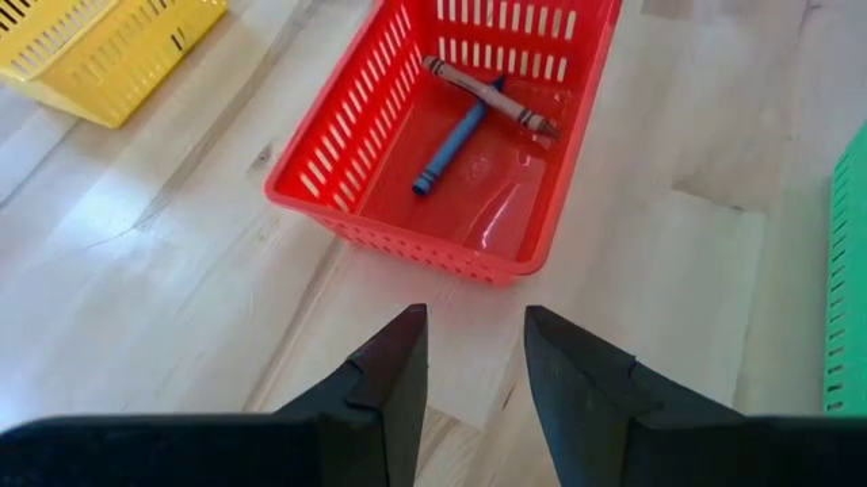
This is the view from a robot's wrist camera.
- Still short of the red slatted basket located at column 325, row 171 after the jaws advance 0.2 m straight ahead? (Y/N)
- N
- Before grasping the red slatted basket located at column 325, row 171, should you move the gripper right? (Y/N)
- N
